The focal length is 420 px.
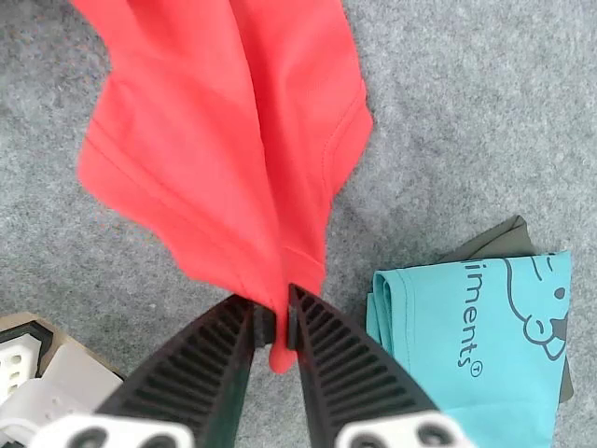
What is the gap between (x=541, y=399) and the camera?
32.0 cm

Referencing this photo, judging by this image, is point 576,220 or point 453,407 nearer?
point 453,407

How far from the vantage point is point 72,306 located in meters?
0.245

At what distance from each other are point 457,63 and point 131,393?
0.290 m

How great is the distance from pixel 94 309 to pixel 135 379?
0.185m

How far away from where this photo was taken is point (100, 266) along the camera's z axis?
0.246 m

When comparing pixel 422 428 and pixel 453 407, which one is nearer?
pixel 422 428

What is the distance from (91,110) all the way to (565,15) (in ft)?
1.101

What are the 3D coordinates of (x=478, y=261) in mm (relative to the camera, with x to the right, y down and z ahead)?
(115, 25, 284)

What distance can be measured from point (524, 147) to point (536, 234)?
7.2 cm

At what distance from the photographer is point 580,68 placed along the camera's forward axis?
1.069ft

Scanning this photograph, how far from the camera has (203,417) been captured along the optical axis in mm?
83

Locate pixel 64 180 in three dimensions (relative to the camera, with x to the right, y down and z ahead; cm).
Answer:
(-13.4, -2.4, 23.3)

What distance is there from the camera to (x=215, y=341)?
10.7 cm

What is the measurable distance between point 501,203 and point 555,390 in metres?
0.150

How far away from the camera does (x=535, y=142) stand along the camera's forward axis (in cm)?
32.4

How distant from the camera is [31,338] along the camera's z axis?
0.781 feet

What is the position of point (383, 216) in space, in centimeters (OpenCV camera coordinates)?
(5.4, -0.6, 29.5)

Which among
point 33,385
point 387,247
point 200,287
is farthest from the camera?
point 387,247

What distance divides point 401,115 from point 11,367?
0.276 meters

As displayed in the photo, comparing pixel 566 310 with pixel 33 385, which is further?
pixel 566 310

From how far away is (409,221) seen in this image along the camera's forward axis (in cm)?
30.2

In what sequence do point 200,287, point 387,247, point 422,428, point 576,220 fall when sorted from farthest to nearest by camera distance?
point 576,220 → point 387,247 → point 200,287 → point 422,428
